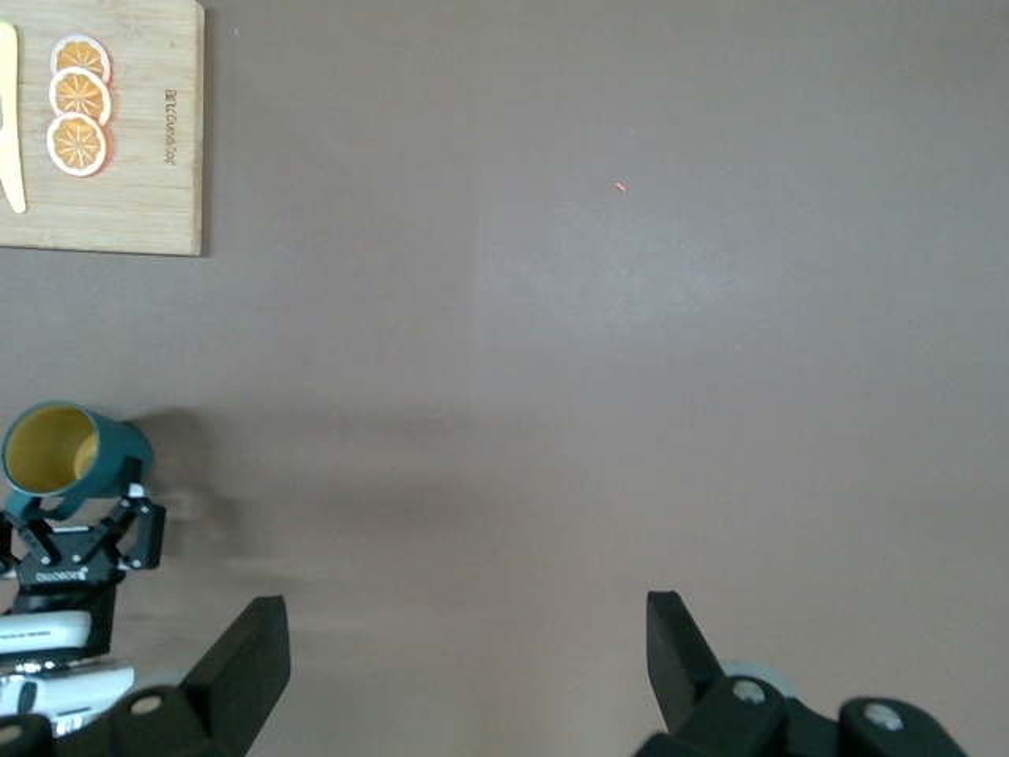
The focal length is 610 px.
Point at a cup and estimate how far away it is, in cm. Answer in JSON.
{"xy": [71, 453], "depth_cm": 58.3}
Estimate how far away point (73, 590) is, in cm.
48.1
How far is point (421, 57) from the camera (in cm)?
57.9
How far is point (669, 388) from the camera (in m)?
0.605
